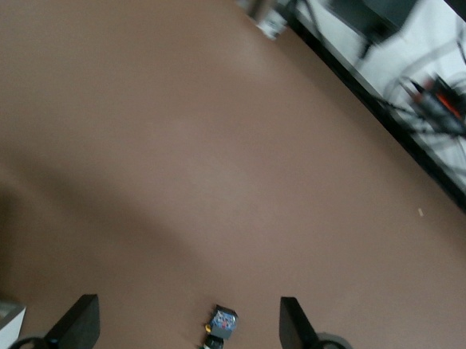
How far forward along the approach axis does the green button near [219, 333] sit relative to the gripper's fingertips? (Unit: centimetres) Tell me briefly.
Answer:
Roughly 28.5cm ahead of the tips.
What two moves in the plane at right angles to the fingers would put the TCP in line with the green button near [219, 333]? (Unit: centimetres) Answer in a sentence.
Answer:
Slide 2.3cm right and 19.0cm down.
